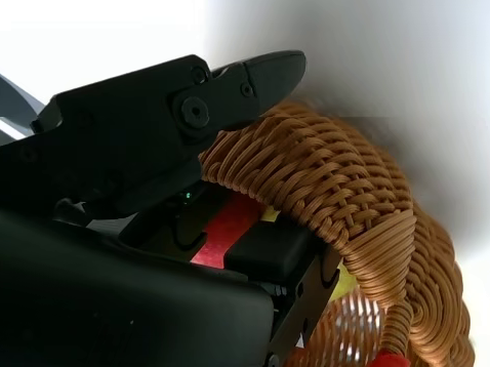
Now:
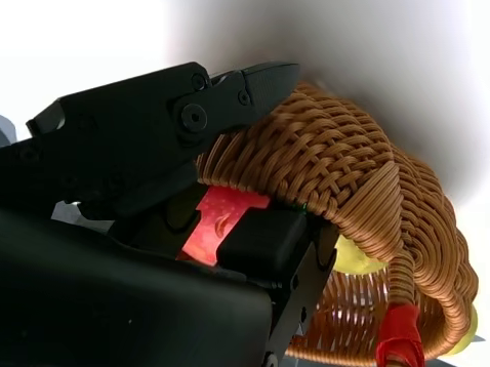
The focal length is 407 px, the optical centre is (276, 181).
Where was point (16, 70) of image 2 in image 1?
[66, 64]
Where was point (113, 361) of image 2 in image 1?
on the gripper
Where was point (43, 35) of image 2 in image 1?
[100, 39]
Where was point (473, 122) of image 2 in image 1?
out of view
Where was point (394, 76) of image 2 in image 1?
[433, 140]
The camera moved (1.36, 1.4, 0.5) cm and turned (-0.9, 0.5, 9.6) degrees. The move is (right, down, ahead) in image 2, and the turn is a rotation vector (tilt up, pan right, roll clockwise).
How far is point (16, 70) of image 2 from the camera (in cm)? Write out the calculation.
Match in image 1: (66, 64)
Lens distortion: small
With the camera's turn undone = (66, 64) rotated by (0.9, -0.5, -9.6) degrees = (43, 94)
Parallax in x = 43 - 16 = 27 px
Pixels from centre = 43 - 276 = -233 px
Depth = (focal length * move right - pixels from centre * move ahead) / parallax = (407 * 1.36 - (-233) * 0.5) / 27 = (553.52 - (-116.5)) / 27 = 670.02 / 27 = 24.8 cm
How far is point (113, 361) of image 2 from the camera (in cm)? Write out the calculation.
Match in image 1: it moves with the camera, so can't triangulate
Depth by eye ≈ 6.9 cm
